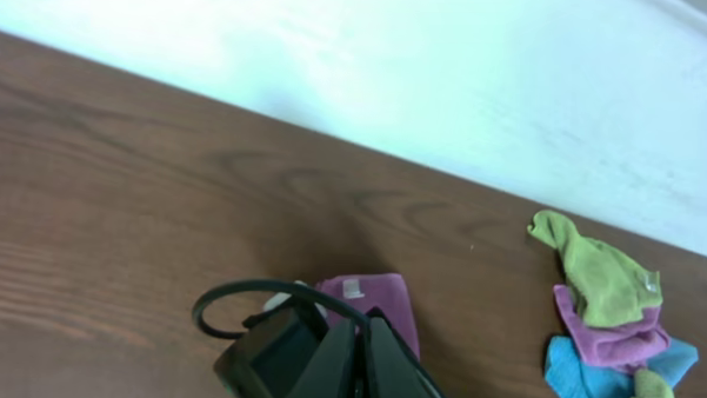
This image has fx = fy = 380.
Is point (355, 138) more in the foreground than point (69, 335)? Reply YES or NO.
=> NO.
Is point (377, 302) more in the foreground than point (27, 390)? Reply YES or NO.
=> NO.
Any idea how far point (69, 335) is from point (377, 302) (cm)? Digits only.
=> 34.4
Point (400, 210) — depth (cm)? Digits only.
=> 61.2
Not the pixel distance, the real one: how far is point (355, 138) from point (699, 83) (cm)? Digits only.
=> 49.7
